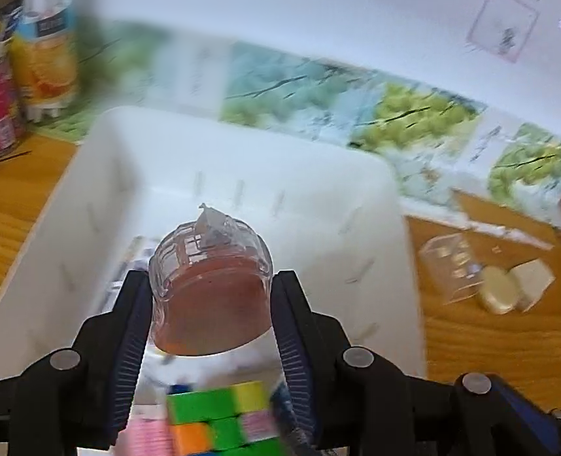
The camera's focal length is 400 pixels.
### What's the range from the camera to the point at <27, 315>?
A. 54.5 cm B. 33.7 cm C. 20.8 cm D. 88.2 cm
C.

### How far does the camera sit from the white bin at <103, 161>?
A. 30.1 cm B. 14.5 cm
A.

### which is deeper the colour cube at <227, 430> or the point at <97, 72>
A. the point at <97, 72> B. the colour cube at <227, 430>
A.

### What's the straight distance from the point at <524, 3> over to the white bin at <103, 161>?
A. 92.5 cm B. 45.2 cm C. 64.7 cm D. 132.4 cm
B.

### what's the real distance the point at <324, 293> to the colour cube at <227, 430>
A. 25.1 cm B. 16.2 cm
B.

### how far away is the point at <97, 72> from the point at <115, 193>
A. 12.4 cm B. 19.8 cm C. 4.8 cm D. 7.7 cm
B.

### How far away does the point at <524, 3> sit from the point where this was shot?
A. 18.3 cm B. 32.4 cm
B.

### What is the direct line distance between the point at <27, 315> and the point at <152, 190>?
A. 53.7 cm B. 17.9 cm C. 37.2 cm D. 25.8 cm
B.

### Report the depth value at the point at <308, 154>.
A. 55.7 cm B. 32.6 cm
B.

